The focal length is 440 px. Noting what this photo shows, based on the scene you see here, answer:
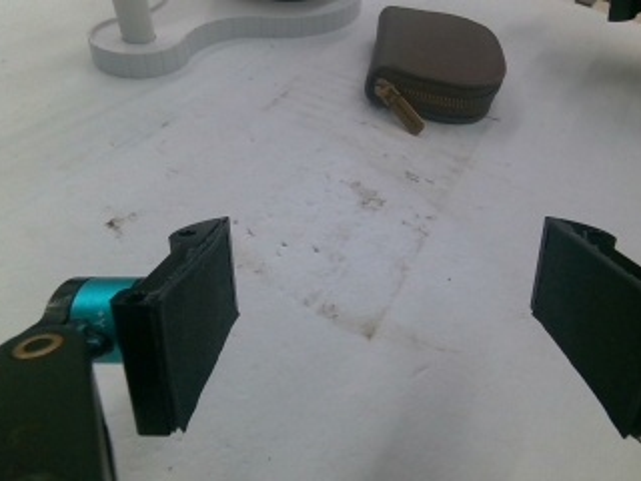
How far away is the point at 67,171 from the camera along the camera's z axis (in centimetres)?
21.2

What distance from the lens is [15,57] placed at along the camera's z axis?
277 millimetres

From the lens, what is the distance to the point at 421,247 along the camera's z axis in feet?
0.649

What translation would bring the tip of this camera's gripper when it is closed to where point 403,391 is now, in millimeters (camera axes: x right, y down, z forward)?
(13, 46, 39)

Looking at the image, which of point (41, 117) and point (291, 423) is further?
point (41, 117)

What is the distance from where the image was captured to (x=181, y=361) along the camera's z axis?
0.077 metres

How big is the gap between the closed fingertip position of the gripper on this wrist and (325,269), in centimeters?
7.4

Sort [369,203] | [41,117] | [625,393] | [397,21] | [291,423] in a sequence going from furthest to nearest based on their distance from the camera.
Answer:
1. [397,21]
2. [41,117]
3. [369,203]
4. [291,423]
5. [625,393]

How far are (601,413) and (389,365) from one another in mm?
79

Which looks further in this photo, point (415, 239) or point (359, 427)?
point (415, 239)

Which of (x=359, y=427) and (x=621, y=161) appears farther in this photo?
(x=621, y=161)

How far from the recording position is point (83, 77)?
268 millimetres

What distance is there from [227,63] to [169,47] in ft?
0.121

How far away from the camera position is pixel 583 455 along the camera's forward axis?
0.464 feet

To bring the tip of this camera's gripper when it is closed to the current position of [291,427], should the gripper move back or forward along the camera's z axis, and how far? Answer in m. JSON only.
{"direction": "forward", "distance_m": 0.029}

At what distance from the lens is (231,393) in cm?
14.8

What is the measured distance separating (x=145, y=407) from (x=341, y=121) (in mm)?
215

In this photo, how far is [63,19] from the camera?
1.035 ft

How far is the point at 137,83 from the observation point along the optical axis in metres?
0.267

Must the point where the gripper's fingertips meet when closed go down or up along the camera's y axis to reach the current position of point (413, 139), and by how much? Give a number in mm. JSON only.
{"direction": "up", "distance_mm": 67}

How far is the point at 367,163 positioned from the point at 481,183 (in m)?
0.063

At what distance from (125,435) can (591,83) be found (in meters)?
0.381

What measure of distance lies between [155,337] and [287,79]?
248 mm

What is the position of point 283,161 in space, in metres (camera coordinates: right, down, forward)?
(-0.019, -0.042, 0.230)

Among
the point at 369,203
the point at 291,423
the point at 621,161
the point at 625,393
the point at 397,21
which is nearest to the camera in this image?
the point at 625,393

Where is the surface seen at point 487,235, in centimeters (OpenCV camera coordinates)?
(8.1, -0.2, 20.7)

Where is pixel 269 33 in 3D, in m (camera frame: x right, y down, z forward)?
(-0.037, -0.153, 0.322)
